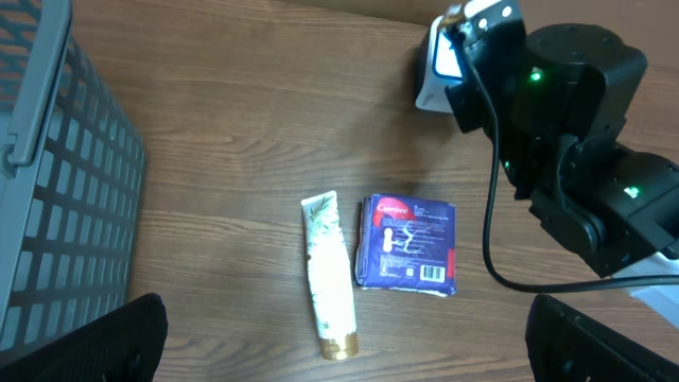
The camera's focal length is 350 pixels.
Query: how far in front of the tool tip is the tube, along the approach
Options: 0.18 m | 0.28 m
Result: 0.28 m
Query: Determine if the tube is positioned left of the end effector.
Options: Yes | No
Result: Yes
